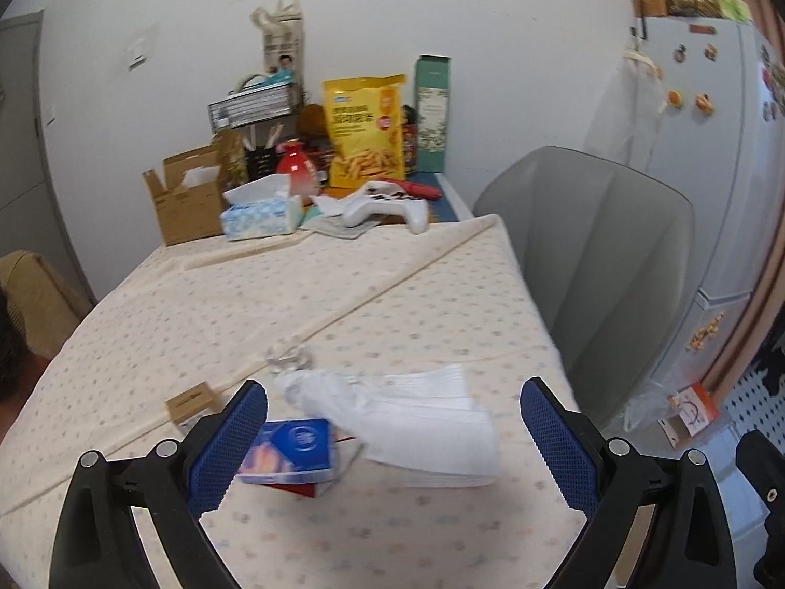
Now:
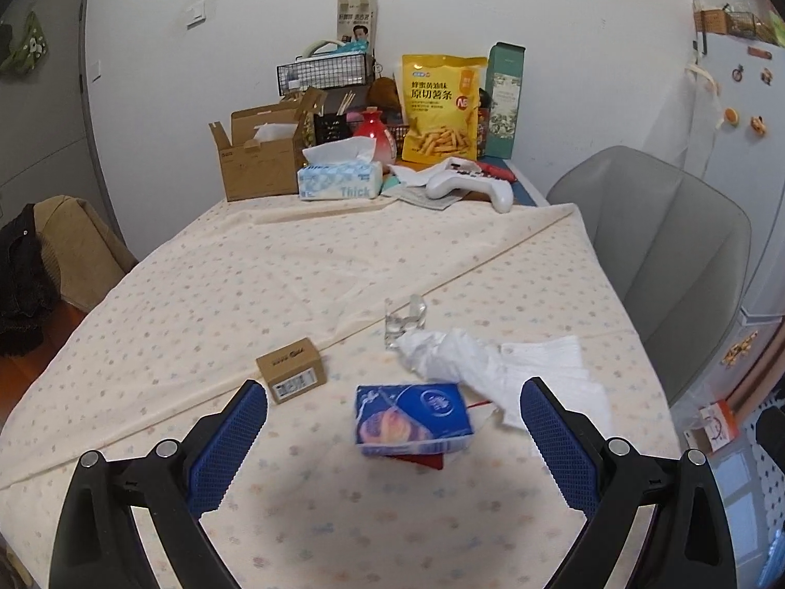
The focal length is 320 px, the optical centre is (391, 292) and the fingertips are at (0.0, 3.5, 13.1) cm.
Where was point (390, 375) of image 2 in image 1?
[280, 411]
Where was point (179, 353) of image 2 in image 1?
[118, 397]
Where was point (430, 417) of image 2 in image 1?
[295, 451]
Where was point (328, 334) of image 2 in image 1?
[229, 376]
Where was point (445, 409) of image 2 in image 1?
[309, 444]
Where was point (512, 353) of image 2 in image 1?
[392, 385]
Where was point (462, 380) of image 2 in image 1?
[327, 417]
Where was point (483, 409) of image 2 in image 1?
[351, 443]
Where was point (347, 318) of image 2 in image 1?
[246, 359]
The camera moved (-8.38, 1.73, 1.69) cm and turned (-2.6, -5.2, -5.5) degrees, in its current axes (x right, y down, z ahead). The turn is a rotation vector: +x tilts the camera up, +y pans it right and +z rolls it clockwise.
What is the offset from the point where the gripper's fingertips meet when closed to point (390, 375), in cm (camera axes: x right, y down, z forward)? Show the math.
Same point in image 1: (280, 411)
Lens distortion: too large to triangulate
Depth ≈ 25.2 cm
Right of the camera ≈ -0.1 cm
Down from the camera ≈ 6.7 cm
From the fingertips = (right, down, depth) - fingertips = (-0.1, 6.7, 25.2) - (0.0, 3.5, 13.1) = (-0.1, 3.2, 12.1) cm
Between the fingers? no
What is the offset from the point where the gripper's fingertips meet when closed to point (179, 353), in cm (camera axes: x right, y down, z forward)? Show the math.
Same point in image 1: (118, 397)
Lens distortion: too large to triangulate
Depth ≈ 26.0 cm
Right of the camera ≈ -20.9 cm
Down from the camera ≈ 6.0 cm
From the fingertips = (right, down, depth) - fingertips = (-20.9, 6.0, 26.0) - (0.0, 3.5, 13.1) = (-20.9, 2.5, 12.9) cm
Between the fingers? no
